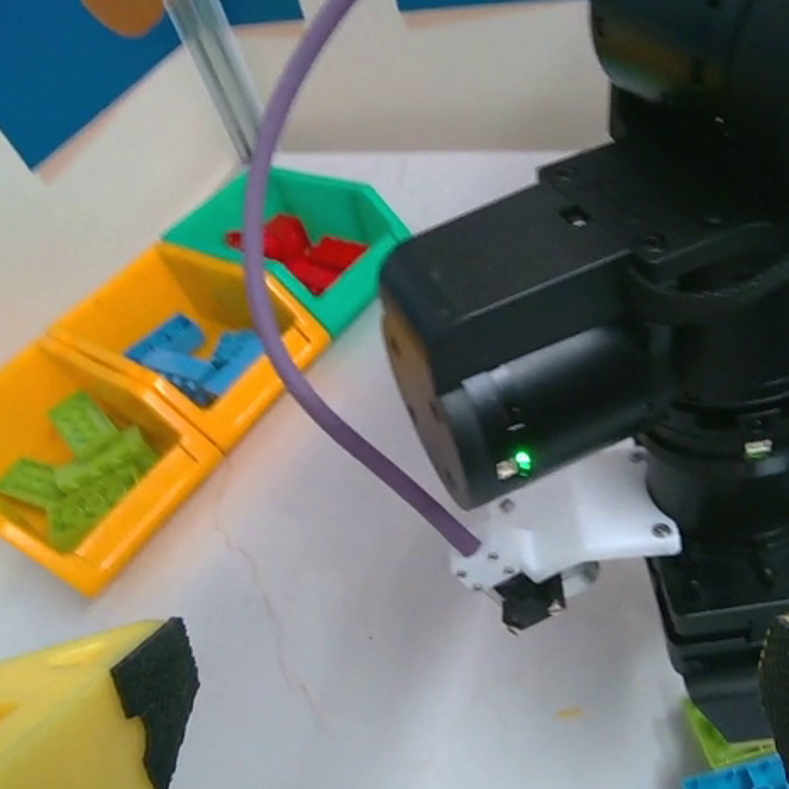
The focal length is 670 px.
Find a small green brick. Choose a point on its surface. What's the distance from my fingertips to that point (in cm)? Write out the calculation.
Where the fingertips would meet: at (472, 653), depth ≈ 9.4 cm
Small green brick: at (78, 419), depth ≈ 48.3 cm
Forward = object depth − fingertip depth = 48.3 − 9.4 = 38.9 cm
Right of the fingertips ≈ -28.1 cm
Down from the fingertips ≈ -2.5 cm
Straight-line distance = √(forward² + right² + down²) = √(38.9² + (-28.1)² + (-2.5)²) = 48.1 cm
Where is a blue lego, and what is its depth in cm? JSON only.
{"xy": [755, 786], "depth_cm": 28.1}
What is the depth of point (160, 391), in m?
0.440
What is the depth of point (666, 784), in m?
0.307
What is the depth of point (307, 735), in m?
0.353
